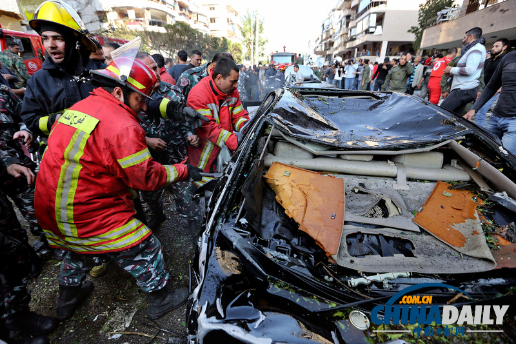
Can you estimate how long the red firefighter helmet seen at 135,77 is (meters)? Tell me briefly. 0.32 m, roughly.
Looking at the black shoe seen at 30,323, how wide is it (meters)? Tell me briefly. I'd estimate 0.11 m.
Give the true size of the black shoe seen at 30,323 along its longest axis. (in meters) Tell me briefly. around 0.27 m
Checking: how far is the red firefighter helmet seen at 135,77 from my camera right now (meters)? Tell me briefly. Close to 1.34 m.
